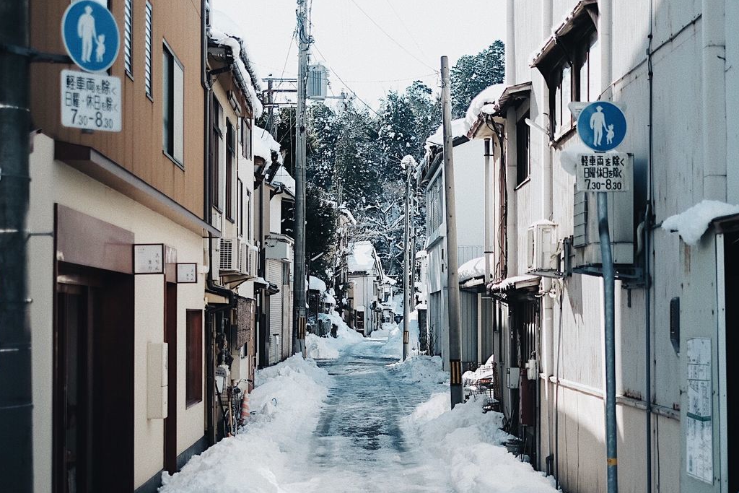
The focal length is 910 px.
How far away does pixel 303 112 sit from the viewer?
33932mm

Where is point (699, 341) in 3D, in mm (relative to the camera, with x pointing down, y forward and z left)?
(761, 7140, -2639)

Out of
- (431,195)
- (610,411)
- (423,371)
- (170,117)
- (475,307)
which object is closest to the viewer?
(610,411)

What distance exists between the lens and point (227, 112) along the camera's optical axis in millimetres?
19854

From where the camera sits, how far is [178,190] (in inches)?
528

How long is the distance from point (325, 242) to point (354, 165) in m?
20.9

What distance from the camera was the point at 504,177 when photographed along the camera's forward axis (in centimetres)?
1701

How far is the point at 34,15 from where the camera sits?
770 centimetres

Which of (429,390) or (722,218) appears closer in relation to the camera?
(722,218)

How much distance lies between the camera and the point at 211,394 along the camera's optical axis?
1665 cm

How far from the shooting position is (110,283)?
1096cm

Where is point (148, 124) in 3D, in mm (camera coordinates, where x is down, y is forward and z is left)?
(-1491, 11234, 2706)

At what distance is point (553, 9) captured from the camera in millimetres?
13537

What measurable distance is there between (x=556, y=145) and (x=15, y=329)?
9202 mm

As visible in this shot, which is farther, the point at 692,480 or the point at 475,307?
the point at 475,307

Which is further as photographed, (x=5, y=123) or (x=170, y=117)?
(x=170, y=117)

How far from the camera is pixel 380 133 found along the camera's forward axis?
72208 millimetres

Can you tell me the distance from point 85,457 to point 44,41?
4.77 m

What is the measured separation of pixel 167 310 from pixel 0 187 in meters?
8.82

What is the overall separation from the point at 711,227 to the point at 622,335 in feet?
9.57

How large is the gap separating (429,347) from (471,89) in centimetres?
3547

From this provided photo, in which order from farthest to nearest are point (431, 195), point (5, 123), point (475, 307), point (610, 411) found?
point (431, 195), point (475, 307), point (610, 411), point (5, 123)

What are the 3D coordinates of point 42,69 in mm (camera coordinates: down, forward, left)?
(-1497, 7819, 2765)
